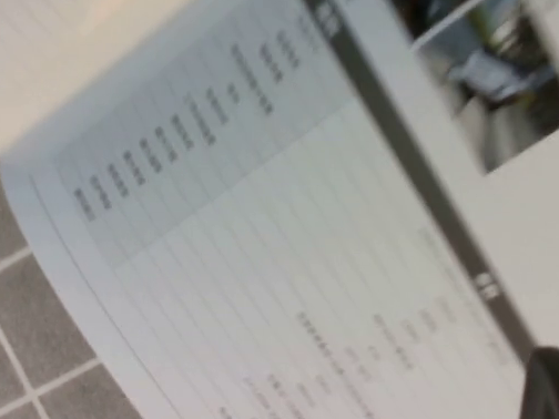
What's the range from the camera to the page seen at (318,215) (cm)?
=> 20.1
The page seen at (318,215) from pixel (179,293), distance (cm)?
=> 5.1
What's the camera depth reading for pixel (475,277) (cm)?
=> 19.7
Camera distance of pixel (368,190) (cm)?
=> 19.8
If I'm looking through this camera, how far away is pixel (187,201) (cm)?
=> 20.9
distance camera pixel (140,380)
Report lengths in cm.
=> 22.1
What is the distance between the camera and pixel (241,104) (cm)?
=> 20.2
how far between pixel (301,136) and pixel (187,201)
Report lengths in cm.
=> 4.1
